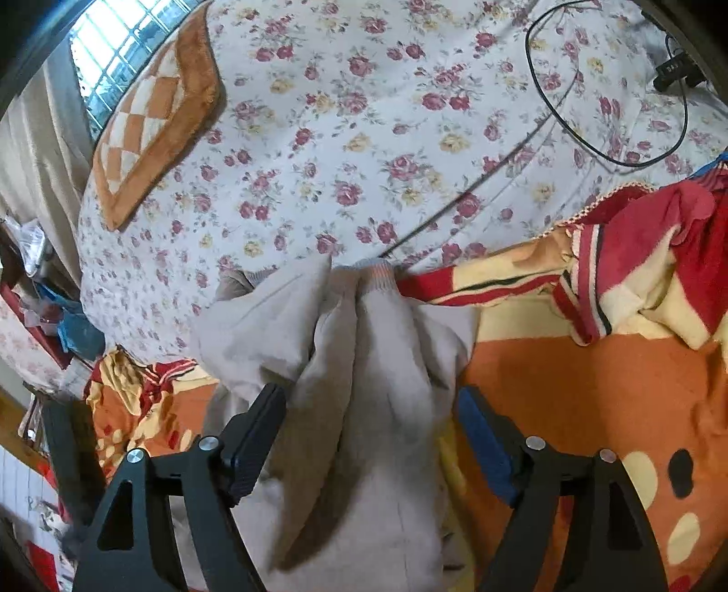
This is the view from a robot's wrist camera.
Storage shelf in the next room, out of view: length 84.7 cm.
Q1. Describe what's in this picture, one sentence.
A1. A two-fingered gripper is over a crumpled grey garment lying on a colorful orange, red and yellow blanket, with a floral-print fabric and a black cable behind it.

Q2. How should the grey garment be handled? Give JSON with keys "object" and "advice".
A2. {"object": "grey garment", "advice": "Pinch a raised fold of the fabric, lift slowly, and avoid catching the bedding underneath."}

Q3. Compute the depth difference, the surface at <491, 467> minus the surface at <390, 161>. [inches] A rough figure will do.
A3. -7

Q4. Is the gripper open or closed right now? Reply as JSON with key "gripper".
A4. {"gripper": "open"}

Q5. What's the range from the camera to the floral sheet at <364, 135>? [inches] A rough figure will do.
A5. 10

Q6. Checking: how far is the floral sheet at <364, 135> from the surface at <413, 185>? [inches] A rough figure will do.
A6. 3

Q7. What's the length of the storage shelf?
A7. The storage shelf is 84.7 cm long.

